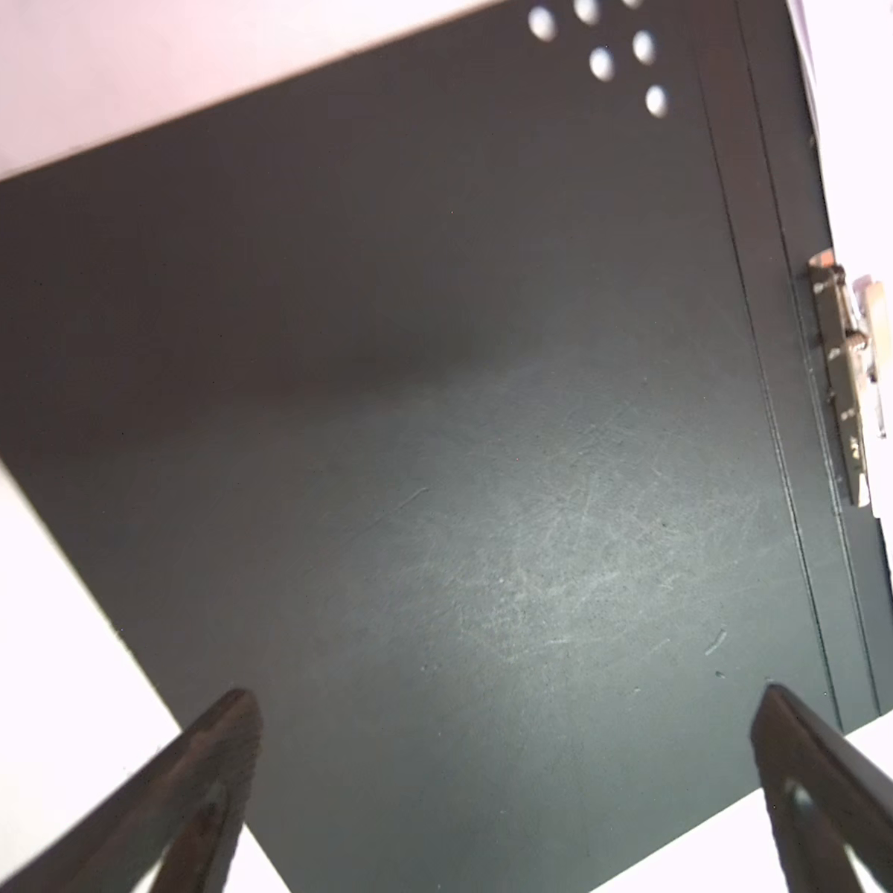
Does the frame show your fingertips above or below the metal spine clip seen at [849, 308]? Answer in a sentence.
In the frame, the fingertips are below the metal spine clip seen at [849, 308].

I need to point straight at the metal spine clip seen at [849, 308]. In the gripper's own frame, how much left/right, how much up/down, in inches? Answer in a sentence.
It's 5.3in right and 1.8in up in the gripper's frame.

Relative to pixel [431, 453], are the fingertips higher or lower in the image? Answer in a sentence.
In the image, the fingertips appear lower than pixel [431, 453].

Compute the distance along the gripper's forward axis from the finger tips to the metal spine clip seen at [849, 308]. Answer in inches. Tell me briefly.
Close to 4.9in.

